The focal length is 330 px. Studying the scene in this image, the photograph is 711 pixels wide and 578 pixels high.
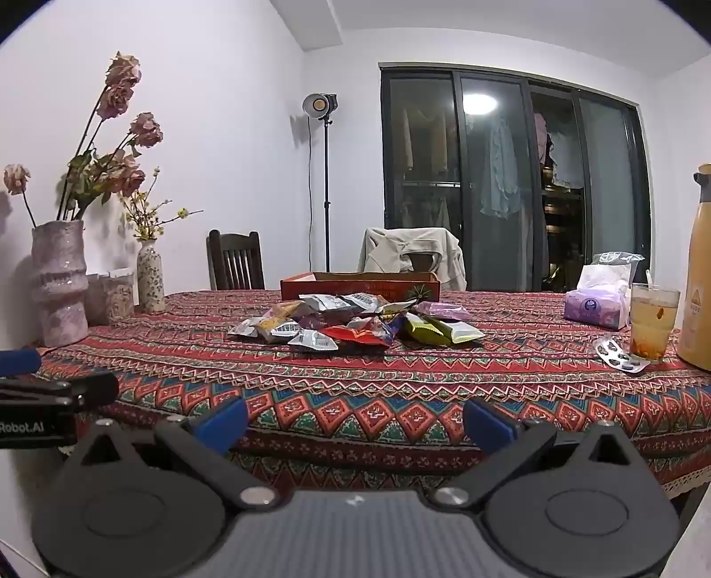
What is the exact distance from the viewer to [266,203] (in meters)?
1.591

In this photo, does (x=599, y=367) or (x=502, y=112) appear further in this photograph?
(x=502, y=112)

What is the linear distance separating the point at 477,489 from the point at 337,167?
2292 millimetres

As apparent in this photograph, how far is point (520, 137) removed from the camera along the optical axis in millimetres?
2075

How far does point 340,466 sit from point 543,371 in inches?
9.77

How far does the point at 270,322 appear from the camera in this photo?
47.8cm

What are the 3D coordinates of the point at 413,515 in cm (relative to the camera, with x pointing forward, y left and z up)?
(5.0, -1.0, -3.4)

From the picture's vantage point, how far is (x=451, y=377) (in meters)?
0.334

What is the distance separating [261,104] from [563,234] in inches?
134.91

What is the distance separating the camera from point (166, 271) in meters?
0.934

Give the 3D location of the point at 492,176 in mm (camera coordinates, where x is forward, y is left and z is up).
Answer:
(2418, -1133, 1217)

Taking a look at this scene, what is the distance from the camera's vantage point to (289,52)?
1.665 meters

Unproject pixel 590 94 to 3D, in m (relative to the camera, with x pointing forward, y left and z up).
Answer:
(1.690, -1.904, 1.848)

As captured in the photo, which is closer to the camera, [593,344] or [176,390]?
[176,390]

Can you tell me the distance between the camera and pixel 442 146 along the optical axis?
2145 mm

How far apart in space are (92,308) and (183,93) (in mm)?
835

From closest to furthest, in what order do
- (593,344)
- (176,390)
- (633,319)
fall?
(176,390)
(633,319)
(593,344)

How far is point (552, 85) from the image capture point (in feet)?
5.762

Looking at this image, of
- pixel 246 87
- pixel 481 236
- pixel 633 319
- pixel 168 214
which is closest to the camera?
pixel 633 319

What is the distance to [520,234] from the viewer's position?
2.463 meters

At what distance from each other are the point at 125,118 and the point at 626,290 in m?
1.314

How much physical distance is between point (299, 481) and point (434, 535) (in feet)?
0.810
